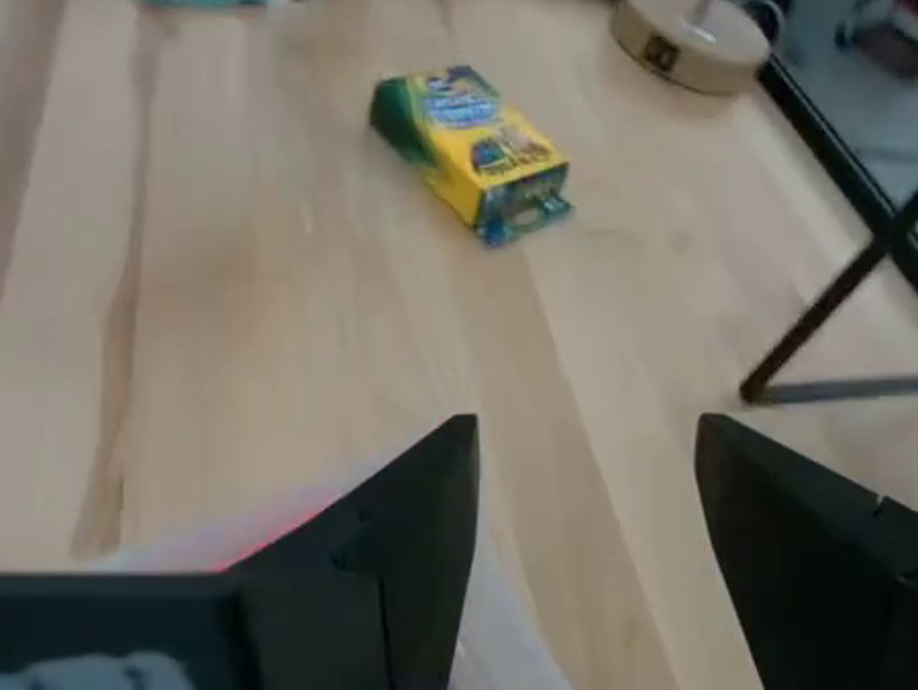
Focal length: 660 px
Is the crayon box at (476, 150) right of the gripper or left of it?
Left

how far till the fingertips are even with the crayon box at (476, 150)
Approximately 277 mm

